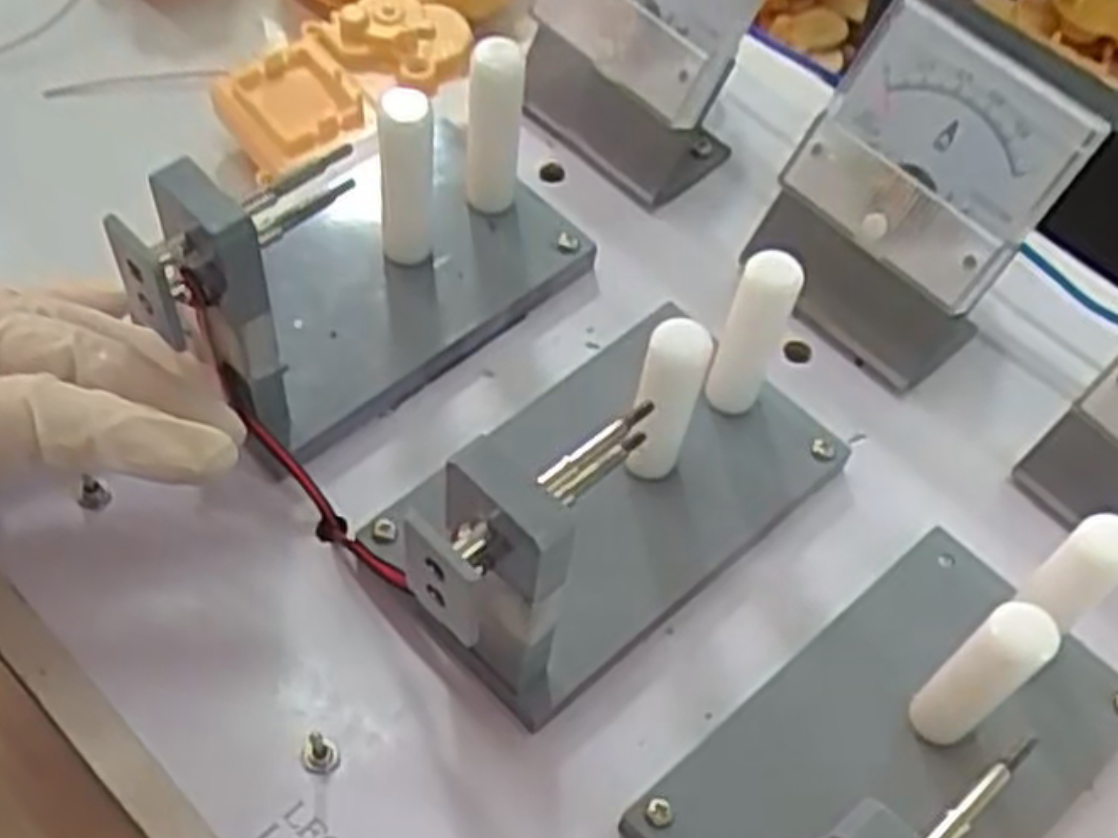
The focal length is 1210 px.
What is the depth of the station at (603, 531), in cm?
28.1
